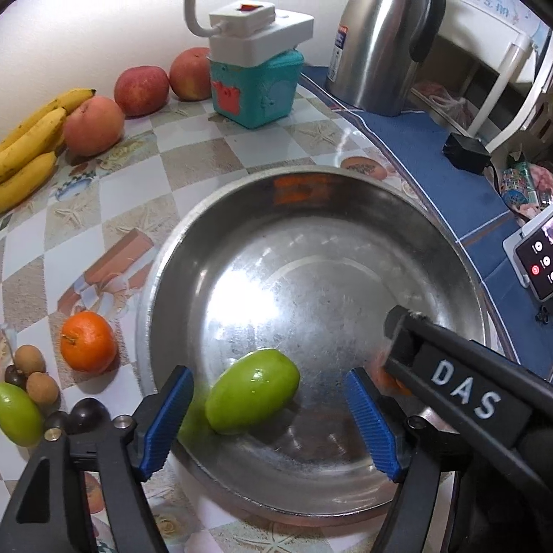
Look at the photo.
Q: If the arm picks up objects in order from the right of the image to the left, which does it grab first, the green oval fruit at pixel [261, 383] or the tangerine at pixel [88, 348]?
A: the green oval fruit
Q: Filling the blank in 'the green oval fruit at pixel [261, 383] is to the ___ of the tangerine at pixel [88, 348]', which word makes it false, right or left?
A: left
